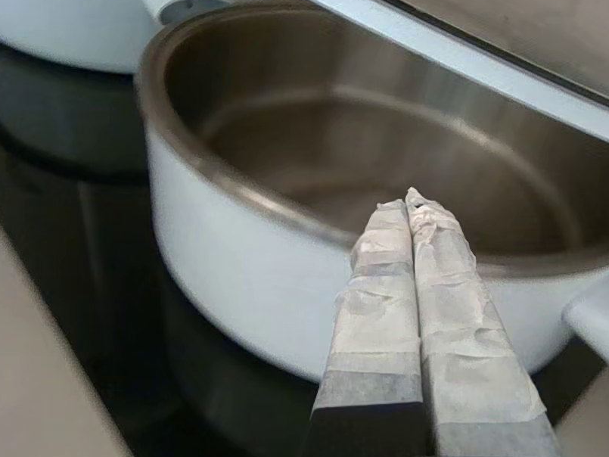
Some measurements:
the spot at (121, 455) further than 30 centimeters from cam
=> nope
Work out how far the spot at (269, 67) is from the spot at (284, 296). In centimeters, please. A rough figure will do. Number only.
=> 23
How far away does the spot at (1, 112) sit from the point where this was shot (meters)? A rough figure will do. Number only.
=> 0.41
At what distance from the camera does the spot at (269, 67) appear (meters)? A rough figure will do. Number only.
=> 0.40
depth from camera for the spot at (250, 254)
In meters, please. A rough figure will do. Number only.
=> 0.22
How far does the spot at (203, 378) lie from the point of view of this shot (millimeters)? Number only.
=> 252
